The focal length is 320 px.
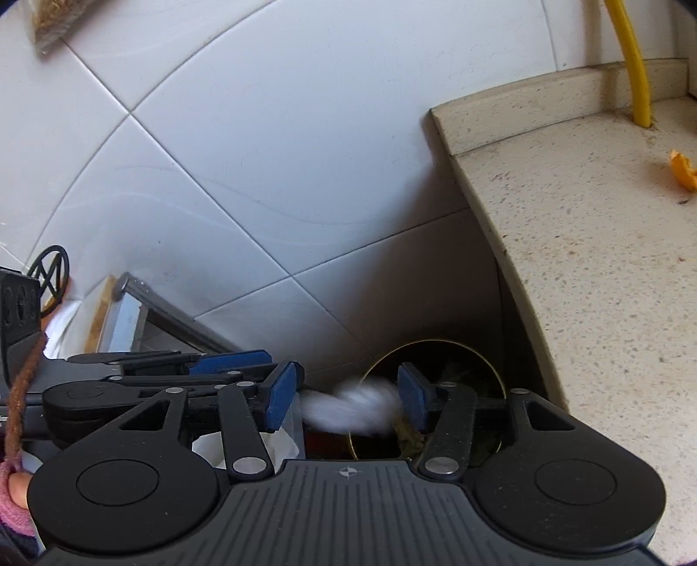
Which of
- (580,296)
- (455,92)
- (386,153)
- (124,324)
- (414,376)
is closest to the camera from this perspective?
(414,376)

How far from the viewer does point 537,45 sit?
0.166 metres

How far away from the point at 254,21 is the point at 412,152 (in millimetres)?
165

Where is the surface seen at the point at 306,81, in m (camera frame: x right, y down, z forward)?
(-0.032, -0.154, 0.198)

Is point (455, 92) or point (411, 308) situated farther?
point (411, 308)

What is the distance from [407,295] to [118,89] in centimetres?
38.4

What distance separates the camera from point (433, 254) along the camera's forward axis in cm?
35.0

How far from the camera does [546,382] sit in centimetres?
13.9

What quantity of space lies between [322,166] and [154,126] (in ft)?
0.491

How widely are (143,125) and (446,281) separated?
1.191 feet

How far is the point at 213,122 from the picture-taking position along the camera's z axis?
21.4 cm

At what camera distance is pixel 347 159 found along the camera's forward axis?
25.6 cm

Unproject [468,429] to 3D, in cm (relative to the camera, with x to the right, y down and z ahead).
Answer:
(2.8, 3.2, 6.9)

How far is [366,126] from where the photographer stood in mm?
233

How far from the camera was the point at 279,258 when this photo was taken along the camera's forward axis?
0.345m

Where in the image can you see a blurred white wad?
(353, 407)

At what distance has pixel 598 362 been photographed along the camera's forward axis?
11.8cm

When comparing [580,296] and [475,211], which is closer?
[580,296]
